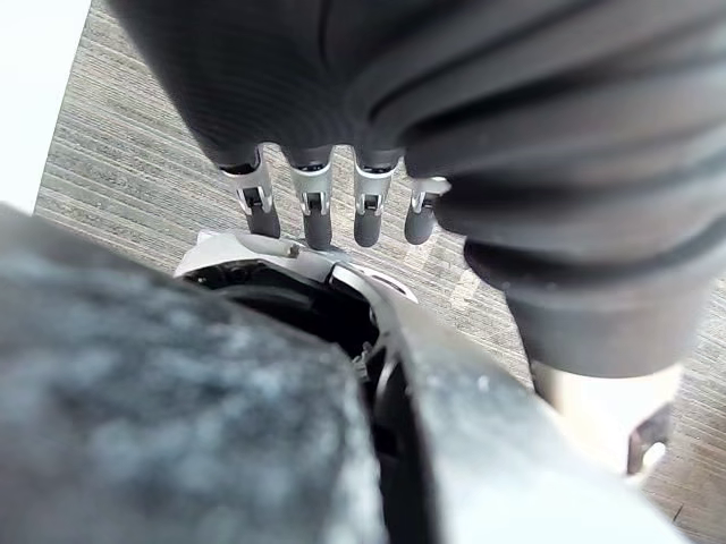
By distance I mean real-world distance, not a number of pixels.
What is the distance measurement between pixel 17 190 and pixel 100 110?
0.197 m

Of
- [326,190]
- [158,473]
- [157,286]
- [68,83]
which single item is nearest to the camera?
[158,473]

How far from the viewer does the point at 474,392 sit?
7.1 cm

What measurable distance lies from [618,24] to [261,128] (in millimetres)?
73

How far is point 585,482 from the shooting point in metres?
0.065

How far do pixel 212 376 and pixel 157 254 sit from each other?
2.258 ft

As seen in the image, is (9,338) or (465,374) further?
(465,374)

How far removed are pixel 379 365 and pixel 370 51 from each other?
6.1cm

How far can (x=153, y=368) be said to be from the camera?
0.050m

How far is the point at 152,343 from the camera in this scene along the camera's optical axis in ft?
0.171

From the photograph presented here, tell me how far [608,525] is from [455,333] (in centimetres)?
5.1

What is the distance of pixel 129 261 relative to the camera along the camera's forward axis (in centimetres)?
6.3

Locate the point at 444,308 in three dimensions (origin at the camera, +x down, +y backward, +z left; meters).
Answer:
(0.055, -0.716, -0.148)

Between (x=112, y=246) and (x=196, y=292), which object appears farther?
(x=112, y=246)

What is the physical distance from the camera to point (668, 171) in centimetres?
5.1

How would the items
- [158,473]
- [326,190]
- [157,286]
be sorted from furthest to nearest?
[326,190] → [157,286] → [158,473]

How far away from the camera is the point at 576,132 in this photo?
49 millimetres

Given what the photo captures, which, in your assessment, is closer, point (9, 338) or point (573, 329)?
point (9, 338)

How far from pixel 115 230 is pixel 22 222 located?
0.693 m

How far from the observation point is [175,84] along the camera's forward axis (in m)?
0.078

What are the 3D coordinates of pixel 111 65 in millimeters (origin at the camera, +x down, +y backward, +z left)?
(-363, -570, 438)

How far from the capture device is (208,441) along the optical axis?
0.047m

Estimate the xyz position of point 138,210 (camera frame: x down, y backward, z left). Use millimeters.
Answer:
(-129, -613, 418)
